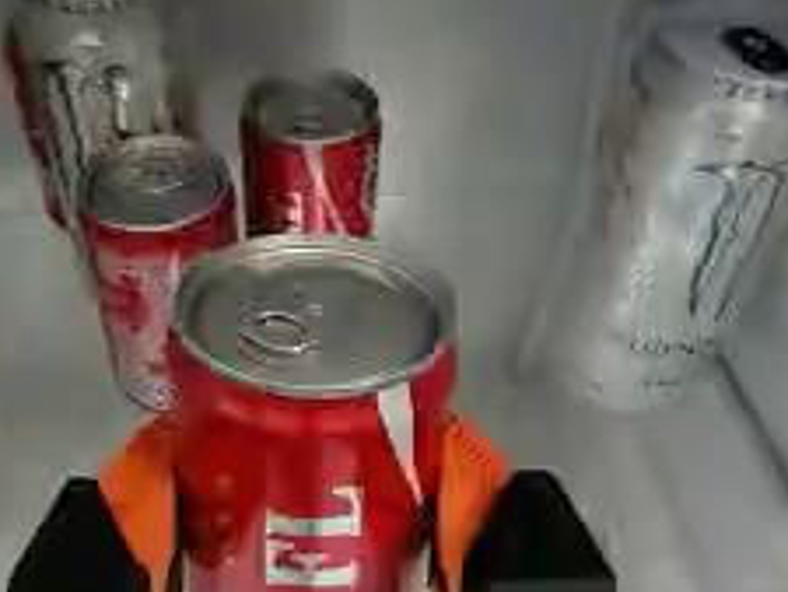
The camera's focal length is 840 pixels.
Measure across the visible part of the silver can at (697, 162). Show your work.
True size ≈ 16.4 cm
Opposite edges: (582, 395), (771, 16)
Size in pixels = √((771 − 582)² + (395 − 16)²) = 424 px
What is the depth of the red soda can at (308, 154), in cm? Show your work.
True size ≈ 5.3 cm
Opposite edges: (243, 154), (376, 154)
Size in pixels = 376 − 243 = 133 px
Distance from the camera = focal length × true size ÷ size in pixels = 840 × 5.3 ÷ 133 = 33.5 cm
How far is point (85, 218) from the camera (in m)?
0.292
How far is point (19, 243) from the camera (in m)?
0.421
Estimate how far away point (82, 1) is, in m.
0.288
